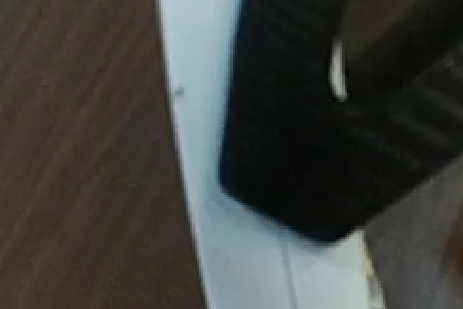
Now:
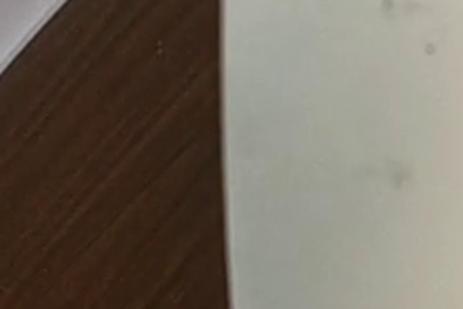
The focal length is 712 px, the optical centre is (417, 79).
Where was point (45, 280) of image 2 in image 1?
out of view
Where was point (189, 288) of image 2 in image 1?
out of view
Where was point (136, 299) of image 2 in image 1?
out of view
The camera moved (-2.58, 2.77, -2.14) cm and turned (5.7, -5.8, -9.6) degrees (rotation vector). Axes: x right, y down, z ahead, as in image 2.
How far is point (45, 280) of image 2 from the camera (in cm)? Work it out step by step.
Match in image 1: out of view, so can't triangulate
Depth ≈ 40.0 cm
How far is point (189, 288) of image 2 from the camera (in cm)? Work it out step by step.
Match in image 1: out of view, so can't triangulate
Depth ≈ 37.2 cm
